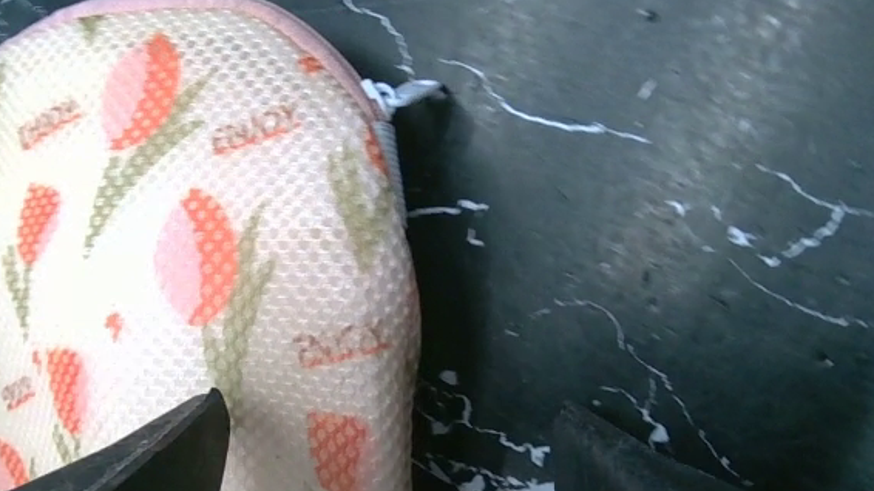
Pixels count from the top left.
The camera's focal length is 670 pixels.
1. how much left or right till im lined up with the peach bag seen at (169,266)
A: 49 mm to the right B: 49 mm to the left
B
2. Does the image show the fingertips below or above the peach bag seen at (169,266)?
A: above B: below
B
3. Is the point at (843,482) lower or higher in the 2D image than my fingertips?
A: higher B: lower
B
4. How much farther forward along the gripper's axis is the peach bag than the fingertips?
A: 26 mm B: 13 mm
A
